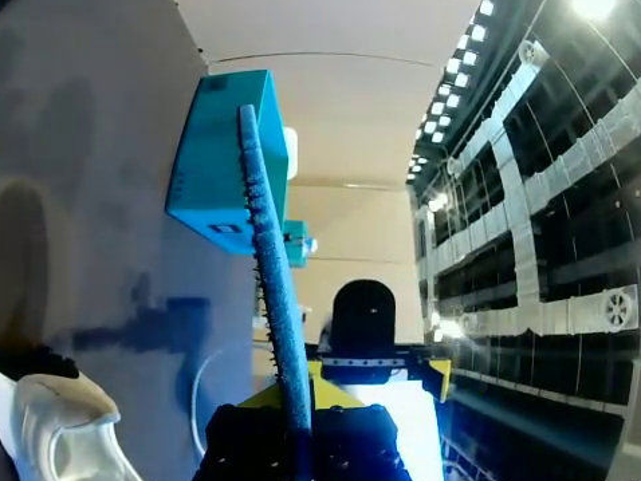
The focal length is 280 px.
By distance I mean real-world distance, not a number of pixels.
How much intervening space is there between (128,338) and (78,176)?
0.218 m

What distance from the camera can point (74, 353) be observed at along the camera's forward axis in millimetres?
193

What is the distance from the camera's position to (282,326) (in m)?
0.075

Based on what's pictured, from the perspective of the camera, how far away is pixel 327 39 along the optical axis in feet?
5.130

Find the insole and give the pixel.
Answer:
(267,278)

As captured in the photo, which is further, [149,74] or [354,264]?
[354,264]

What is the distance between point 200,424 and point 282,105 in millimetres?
2304

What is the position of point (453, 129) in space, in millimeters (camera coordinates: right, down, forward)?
(3053, -2605, 5652)

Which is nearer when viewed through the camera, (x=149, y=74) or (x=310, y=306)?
(x=149, y=74)

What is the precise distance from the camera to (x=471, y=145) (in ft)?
18.066

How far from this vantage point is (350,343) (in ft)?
0.916

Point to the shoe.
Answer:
(66,457)

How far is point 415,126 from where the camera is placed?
92.22 inches

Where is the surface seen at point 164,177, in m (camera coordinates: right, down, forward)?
(-0.243, -0.105, 0.392)

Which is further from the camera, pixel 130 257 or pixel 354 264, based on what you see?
pixel 354 264

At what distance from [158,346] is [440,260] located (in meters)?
7.194

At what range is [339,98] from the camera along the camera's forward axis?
6.912ft

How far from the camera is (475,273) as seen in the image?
18.098 ft

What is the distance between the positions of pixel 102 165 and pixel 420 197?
25.424ft
